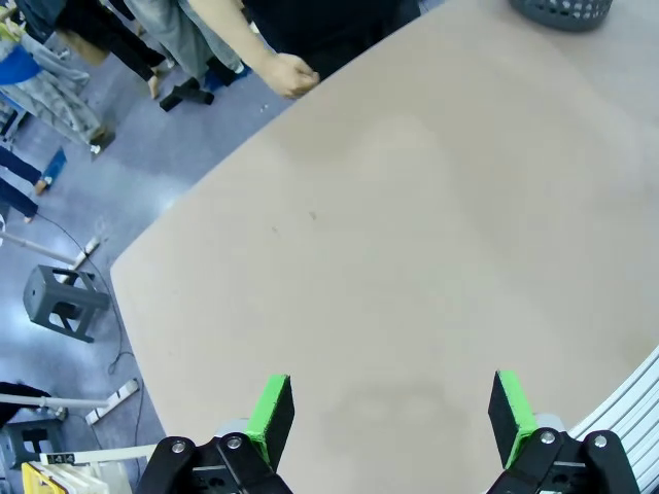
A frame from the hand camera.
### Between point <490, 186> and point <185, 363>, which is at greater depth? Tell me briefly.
Point <185, 363> is deeper.

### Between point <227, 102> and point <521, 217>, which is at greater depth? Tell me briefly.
Point <227, 102> is deeper.

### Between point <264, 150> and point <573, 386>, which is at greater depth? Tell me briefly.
Point <264, 150> is deeper.

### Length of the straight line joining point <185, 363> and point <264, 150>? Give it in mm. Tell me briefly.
Around 344 millimetres.

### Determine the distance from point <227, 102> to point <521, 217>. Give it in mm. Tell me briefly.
roughly 1892 millimetres

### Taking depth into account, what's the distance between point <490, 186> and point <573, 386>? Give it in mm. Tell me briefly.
About 255 millimetres.

